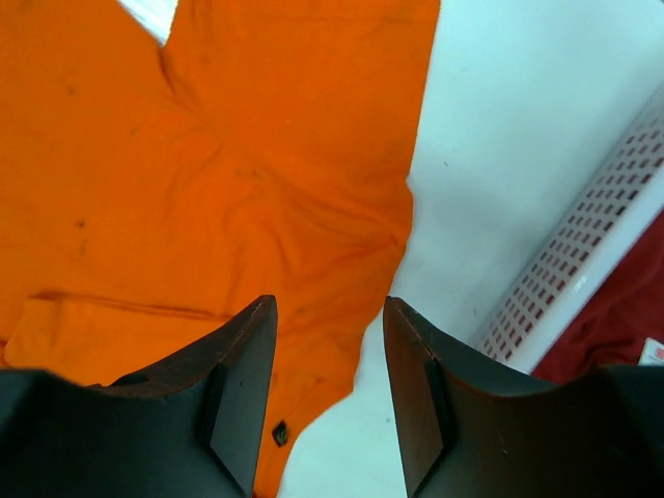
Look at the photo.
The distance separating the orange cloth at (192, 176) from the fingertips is 17.8 cm.
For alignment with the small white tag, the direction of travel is right.
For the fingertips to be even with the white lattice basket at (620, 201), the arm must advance 9.4 cm.
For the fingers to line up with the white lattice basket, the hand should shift 17.0 cm right.
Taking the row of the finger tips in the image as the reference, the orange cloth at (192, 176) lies above it.
